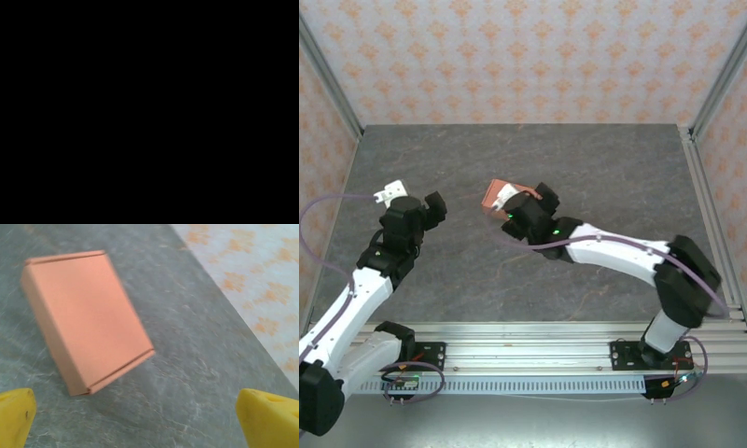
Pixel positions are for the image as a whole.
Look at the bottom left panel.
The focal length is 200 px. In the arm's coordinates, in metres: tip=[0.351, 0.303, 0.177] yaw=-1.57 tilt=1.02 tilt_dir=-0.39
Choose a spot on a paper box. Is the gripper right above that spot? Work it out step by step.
Paper box: at (84, 318)
Going straight down, the gripper lands at: (57, 410)
Gap right in the image ≈ 0.004 m
Gap up in the image ≈ 0.091 m
Image right, in the arm's axes = (cos(yaw), sin(yaw)) = (cos(-1.57), sin(-1.57)) = (0.001, -1.000)
Image up, in the arm's axes = (-sin(yaw), cos(yaw)) = (1.000, 0.001)
Move = gap right × image right + gap up × image up = 0.004 × (0.001, -1.000) + 0.091 × (1.000, 0.001) = (0.091, -0.004) m
Target = tip + move = (0.351, 0.303) + (0.091, -0.004) = (0.442, 0.299) m
Distance to move = √(0.091² + (-0.004)²) = 0.091 m
Lined up (within 0.02 m)? 0.091 ≥ 0.02, so no
